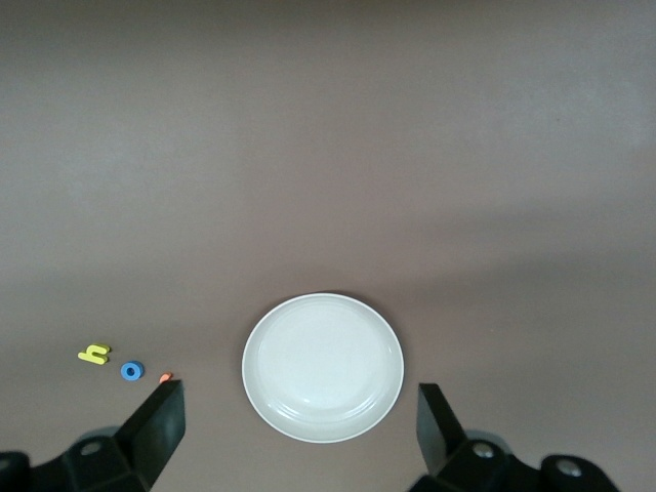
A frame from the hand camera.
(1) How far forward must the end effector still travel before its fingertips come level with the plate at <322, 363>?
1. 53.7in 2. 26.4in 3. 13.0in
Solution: 3. 13.0in
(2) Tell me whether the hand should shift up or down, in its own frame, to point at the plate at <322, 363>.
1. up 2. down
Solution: 2. down
